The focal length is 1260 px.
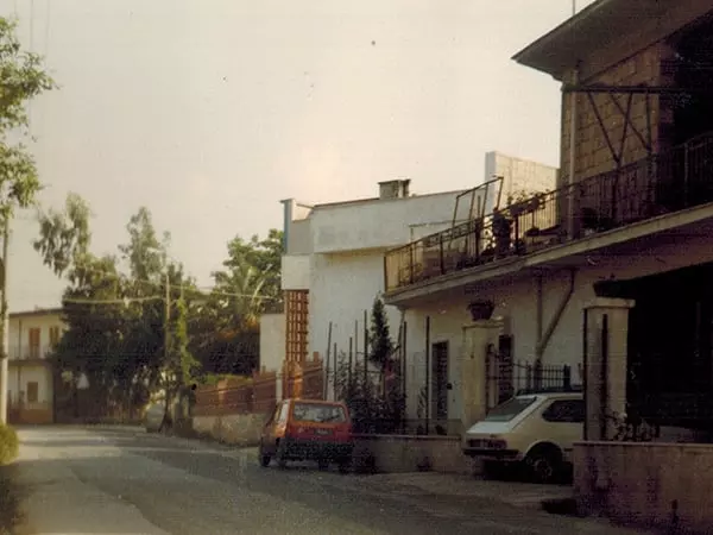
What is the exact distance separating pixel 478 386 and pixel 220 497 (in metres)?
8.02

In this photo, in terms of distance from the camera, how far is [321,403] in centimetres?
2780

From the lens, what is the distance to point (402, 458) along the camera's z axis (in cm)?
2673

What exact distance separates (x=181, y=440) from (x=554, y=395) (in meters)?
29.3

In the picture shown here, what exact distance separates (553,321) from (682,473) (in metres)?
11.0

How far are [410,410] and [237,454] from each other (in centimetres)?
606

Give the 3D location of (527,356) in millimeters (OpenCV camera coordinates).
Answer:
(3561, 1849, 26375)

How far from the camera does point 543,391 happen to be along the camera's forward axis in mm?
22234

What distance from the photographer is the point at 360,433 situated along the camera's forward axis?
30.0 meters

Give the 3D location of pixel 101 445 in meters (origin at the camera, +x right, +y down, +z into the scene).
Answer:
(-7.93, 5.53, 39.31)

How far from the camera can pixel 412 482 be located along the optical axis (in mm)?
22828

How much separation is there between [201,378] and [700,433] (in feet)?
133

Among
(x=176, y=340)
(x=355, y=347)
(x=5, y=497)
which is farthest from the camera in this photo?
(x=176, y=340)

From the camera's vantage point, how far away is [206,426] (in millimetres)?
51031

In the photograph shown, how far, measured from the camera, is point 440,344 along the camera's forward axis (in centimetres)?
3195

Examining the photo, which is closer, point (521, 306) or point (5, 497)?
point (5, 497)

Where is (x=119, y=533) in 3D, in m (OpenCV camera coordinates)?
(-2.46, 2.76, 13.11)

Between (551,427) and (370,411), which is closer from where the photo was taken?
(551,427)

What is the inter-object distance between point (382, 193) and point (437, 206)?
812cm

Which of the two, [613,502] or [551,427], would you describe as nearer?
[613,502]

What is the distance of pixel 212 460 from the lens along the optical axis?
31.0 meters

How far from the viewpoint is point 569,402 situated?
71.0 feet

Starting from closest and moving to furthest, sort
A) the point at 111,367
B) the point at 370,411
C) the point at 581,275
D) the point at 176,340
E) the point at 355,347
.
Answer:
1. the point at 581,275
2. the point at 370,411
3. the point at 355,347
4. the point at 176,340
5. the point at 111,367
